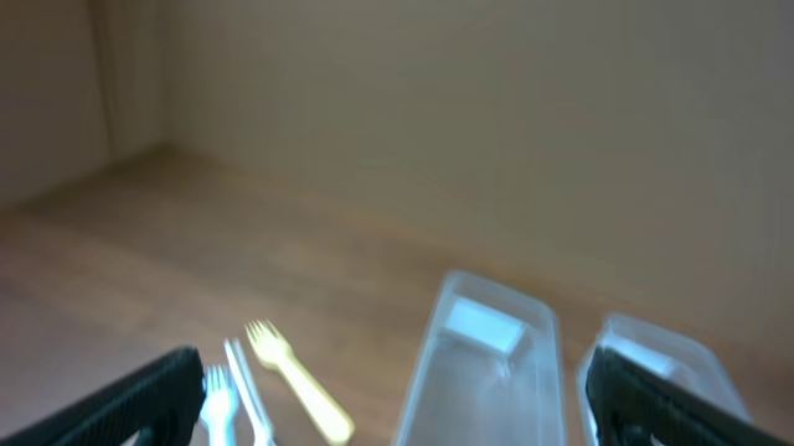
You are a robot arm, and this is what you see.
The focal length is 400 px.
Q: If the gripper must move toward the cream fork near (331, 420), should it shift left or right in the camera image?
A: Left.
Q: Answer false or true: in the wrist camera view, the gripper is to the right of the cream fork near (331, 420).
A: True.
